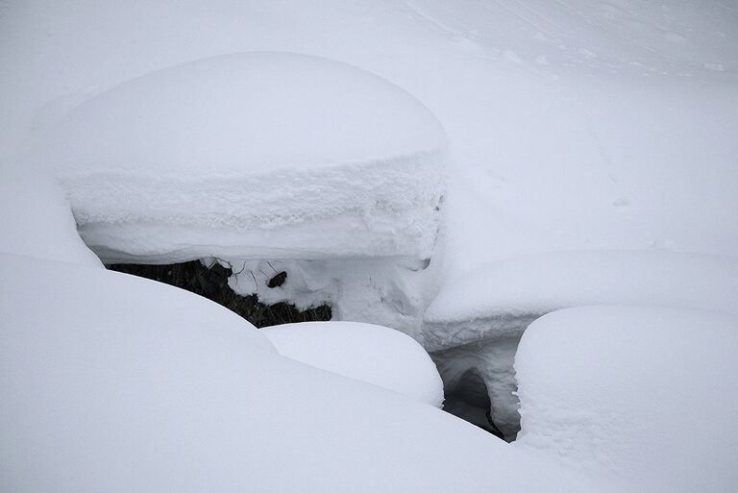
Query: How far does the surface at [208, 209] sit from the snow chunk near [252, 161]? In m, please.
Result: 0.31 m
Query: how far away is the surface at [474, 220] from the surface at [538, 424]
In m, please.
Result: 1.47 m
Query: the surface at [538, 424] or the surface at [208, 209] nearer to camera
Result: the surface at [538, 424]
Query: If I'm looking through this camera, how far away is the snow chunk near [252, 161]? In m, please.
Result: 4.14 m
